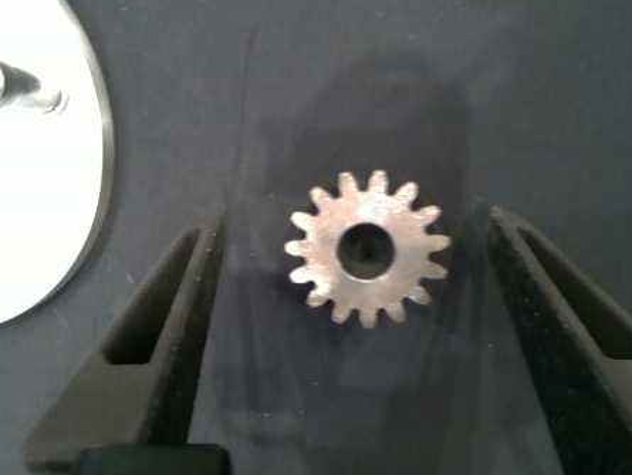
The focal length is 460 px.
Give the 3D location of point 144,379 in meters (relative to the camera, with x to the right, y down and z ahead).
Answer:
(-0.028, 0.023, 0.074)

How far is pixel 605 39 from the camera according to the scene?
123 mm

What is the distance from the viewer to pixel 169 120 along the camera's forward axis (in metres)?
0.14

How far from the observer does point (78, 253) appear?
0.485ft

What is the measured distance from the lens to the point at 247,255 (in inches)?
5.83

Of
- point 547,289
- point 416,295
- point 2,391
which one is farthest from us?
point 2,391

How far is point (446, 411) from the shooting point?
5.99 inches

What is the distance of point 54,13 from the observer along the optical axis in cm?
12.9

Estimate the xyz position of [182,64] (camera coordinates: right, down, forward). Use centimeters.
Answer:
(-4.0, -5.1, 13.7)

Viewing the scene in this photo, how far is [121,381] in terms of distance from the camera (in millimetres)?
73

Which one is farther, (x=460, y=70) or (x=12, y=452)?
(x=12, y=452)

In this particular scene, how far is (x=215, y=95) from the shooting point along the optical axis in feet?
0.45

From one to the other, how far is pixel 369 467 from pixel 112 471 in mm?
120

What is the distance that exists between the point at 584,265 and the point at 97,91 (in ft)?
0.50

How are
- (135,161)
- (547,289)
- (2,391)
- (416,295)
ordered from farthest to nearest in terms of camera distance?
(2,391)
(135,161)
(416,295)
(547,289)

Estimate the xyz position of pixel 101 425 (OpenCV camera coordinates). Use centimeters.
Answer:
(-3.2, 2.8, 6.7)

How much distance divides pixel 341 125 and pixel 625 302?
10.0cm

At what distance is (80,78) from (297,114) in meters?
0.06

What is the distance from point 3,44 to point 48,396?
12.1 centimetres

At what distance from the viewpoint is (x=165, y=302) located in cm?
9.6

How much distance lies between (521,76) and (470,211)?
3.9cm

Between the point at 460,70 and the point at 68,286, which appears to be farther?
the point at 68,286
